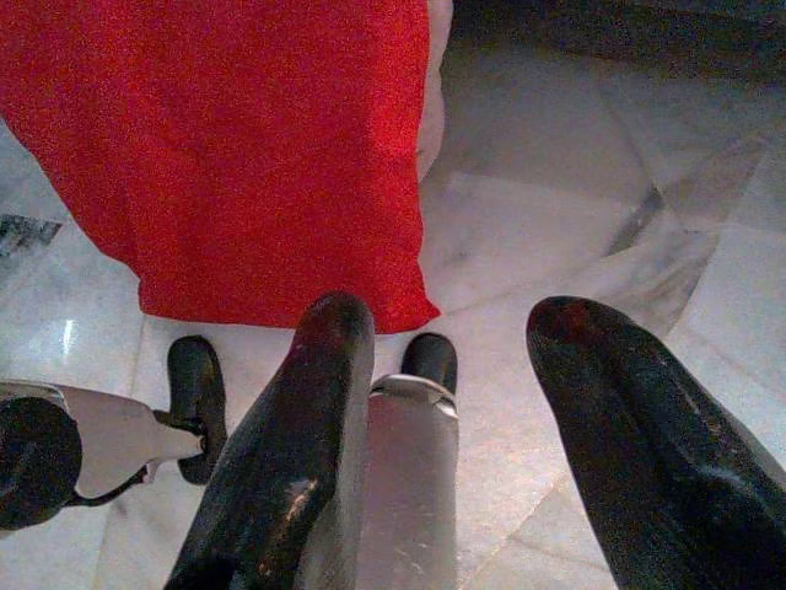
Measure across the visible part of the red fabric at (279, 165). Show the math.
True size ≈ 31.0 cm
Endpoints: (42, 165), (414, 165)
Size in pixels = 414 - 42 = 372 px
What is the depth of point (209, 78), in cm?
29.7
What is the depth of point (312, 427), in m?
0.06
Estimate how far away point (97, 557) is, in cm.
66.7
